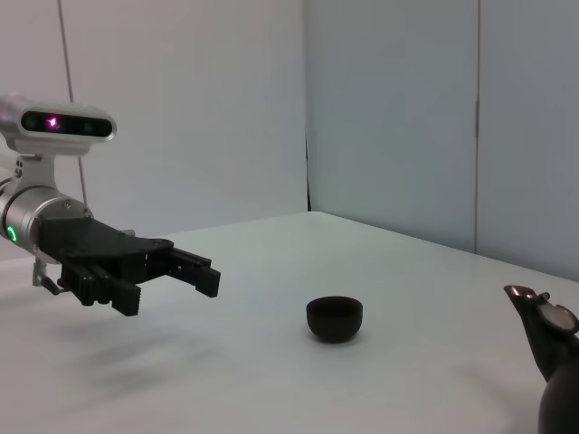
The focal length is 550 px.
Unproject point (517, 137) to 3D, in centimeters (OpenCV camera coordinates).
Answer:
(26.5, -9.6, 66.1)

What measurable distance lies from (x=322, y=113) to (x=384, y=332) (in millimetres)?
567

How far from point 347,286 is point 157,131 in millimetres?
427

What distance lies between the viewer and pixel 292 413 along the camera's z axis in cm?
37.7

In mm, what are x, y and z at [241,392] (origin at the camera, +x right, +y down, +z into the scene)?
(-40, 129, 407)

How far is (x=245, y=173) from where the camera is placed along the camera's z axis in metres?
0.967

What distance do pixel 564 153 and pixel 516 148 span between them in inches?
2.43

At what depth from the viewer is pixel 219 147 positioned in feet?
3.052

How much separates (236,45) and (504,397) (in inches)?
28.12

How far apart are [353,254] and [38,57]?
1.678 ft

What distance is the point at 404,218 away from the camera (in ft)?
2.800

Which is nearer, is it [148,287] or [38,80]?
[148,287]

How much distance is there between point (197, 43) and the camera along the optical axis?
34.62 inches

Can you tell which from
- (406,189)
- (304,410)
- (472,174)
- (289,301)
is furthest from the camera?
(406,189)

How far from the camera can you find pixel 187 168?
2.972ft

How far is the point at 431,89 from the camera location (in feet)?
2.501

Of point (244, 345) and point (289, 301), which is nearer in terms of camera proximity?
point (244, 345)

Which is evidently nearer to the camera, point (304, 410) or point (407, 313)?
point (304, 410)

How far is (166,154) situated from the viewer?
0.882 metres

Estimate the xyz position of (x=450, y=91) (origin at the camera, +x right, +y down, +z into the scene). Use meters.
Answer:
(0.207, -0.169, 0.735)

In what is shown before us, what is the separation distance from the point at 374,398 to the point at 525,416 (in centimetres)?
10.0

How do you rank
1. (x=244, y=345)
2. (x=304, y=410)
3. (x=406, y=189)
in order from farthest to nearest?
(x=406, y=189) > (x=244, y=345) > (x=304, y=410)

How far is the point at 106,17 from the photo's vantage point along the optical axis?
799 millimetres
